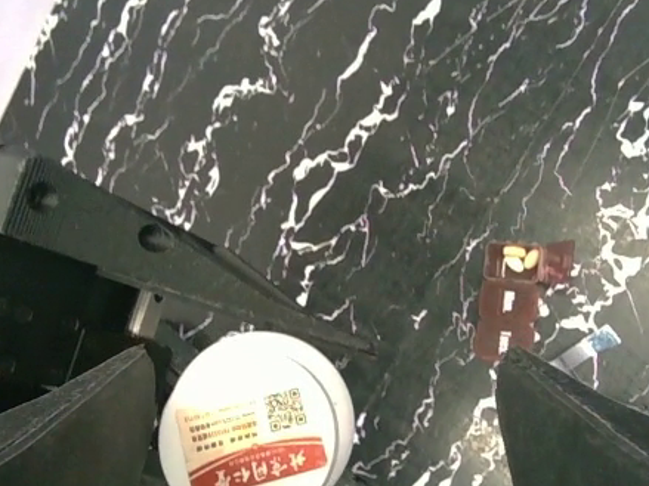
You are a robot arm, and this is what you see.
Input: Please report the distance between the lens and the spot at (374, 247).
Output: That's 51.5 cm.
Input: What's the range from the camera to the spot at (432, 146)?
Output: Estimated at 50.6 cm.
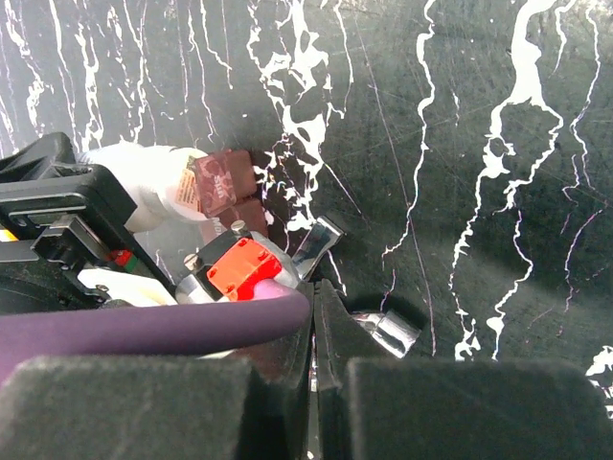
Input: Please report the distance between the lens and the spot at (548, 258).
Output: That's 15.5 cm.
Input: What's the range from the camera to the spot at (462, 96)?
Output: Estimated at 15.6 cm.
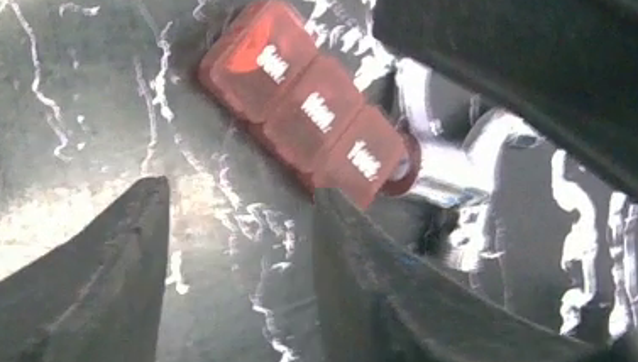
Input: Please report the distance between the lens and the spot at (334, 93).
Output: That's 27.2 cm.
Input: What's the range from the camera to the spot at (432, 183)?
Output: Estimated at 30.2 cm.
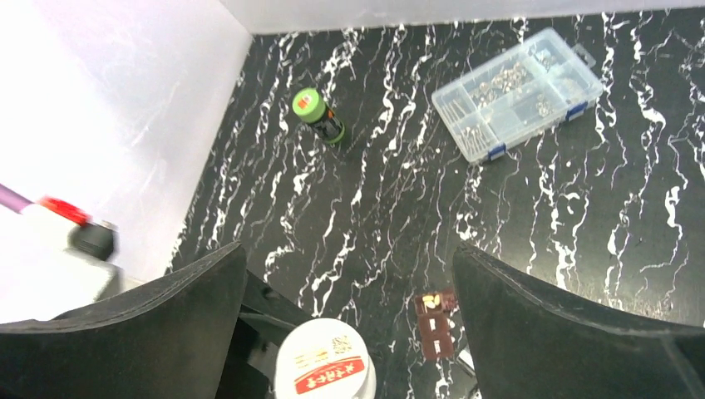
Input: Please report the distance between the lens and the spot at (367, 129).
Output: That's 65.8 cm.
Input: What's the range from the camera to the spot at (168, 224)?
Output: Estimated at 76.7 cm.
